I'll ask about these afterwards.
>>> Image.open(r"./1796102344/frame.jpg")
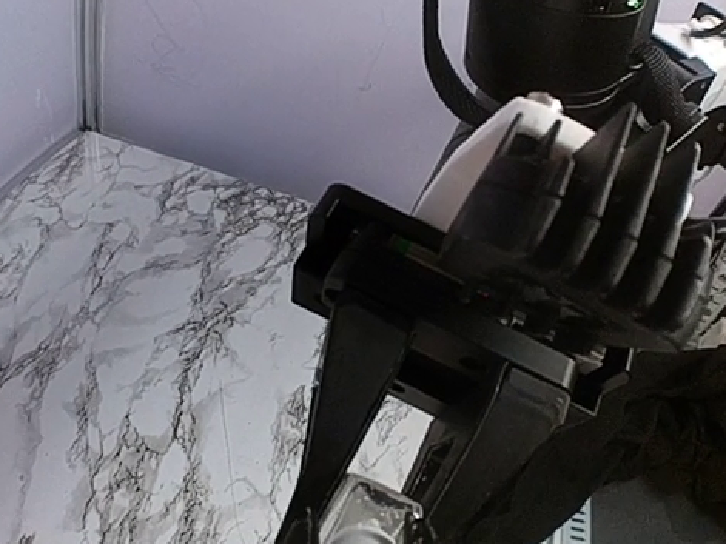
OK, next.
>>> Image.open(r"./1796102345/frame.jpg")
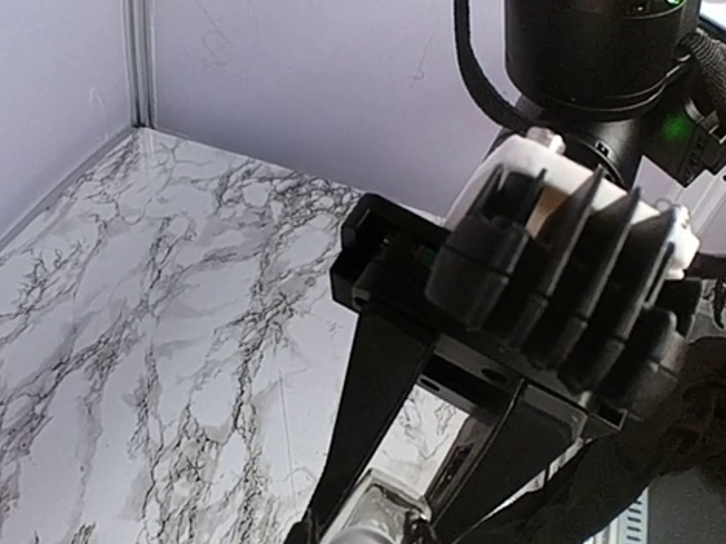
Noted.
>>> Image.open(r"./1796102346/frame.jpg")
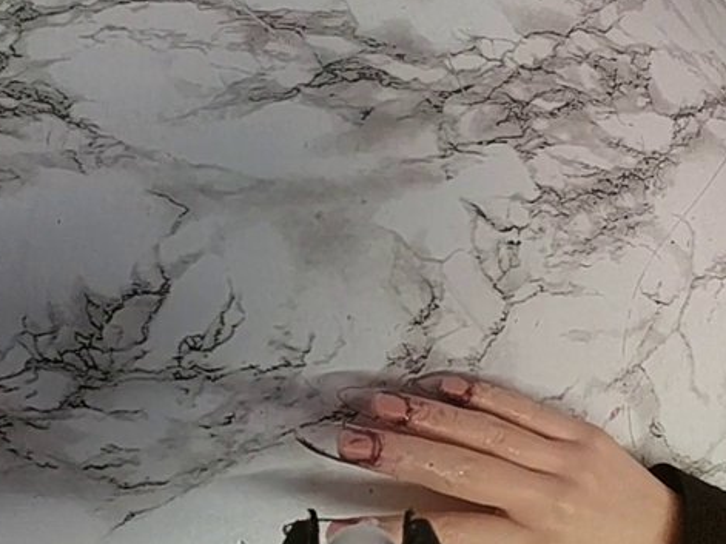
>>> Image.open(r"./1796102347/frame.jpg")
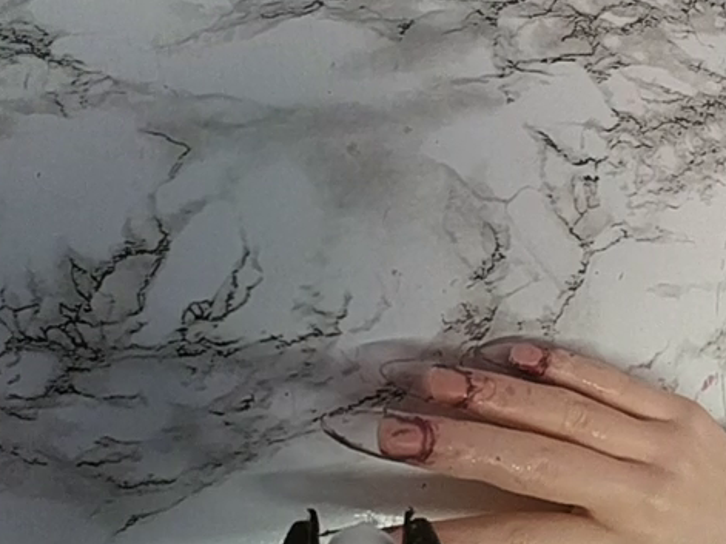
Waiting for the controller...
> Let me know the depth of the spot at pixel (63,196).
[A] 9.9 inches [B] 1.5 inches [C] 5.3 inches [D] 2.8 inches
[C]
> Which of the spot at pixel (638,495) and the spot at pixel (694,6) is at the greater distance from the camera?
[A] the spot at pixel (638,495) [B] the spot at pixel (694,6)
[B]
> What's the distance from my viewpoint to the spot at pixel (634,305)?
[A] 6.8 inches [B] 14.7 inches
[A]
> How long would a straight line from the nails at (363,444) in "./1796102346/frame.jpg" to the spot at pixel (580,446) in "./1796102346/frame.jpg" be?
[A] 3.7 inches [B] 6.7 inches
[A]
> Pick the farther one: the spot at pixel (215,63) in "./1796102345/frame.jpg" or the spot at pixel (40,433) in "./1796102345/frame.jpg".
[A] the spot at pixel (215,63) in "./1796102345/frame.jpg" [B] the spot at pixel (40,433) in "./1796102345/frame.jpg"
[A]
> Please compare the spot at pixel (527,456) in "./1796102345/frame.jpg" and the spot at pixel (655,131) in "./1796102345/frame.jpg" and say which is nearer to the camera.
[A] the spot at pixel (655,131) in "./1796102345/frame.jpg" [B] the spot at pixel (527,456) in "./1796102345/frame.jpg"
[B]
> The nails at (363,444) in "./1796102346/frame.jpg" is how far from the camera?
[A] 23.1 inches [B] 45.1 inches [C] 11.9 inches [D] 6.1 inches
[D]
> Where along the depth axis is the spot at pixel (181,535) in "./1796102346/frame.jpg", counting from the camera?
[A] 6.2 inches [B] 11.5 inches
[A]
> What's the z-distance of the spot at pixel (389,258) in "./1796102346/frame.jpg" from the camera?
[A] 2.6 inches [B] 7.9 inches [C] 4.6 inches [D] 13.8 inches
[B]
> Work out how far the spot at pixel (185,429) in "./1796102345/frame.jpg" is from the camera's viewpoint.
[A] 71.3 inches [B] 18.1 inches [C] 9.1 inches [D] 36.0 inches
[B]
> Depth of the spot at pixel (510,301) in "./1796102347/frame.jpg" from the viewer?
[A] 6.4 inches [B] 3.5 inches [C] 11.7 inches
[A]
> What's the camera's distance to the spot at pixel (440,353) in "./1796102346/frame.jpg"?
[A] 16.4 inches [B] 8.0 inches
[B]
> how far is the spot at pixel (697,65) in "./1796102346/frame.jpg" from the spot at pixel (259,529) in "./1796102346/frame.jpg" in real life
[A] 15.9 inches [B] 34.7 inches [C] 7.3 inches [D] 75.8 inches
[A]
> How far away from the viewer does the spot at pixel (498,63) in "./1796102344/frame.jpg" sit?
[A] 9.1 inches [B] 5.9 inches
[B]
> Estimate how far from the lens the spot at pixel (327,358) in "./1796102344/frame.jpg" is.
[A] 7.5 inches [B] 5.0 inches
[B]
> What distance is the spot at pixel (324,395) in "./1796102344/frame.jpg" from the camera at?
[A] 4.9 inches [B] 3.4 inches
[A]
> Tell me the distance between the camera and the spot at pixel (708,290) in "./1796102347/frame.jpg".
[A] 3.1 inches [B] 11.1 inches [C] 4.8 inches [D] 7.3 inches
[D]
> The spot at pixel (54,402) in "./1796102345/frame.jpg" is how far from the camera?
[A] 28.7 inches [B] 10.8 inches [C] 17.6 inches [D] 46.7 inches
[C]
